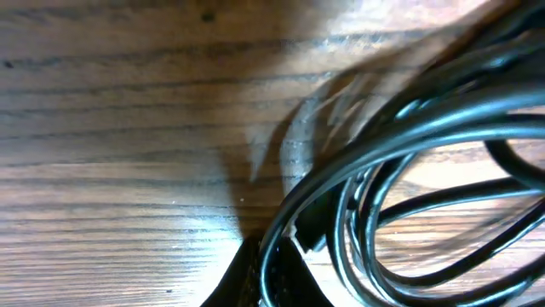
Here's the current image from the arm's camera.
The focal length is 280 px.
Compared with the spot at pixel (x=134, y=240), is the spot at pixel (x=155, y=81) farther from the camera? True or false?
False
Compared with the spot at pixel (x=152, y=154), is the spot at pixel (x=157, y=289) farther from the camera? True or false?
True
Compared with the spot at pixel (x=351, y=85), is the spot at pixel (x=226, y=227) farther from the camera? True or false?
True
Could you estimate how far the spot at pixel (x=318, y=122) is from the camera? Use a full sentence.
Along the camera's viewing axis, the spot at pixel (x=318, y=122) is 64mm out.
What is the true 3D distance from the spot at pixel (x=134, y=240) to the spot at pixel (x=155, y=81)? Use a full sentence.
The spot at pixel (x=155, y=81) lies at a distance from the spot at pixel (x=134, y=240) of about 57mm.
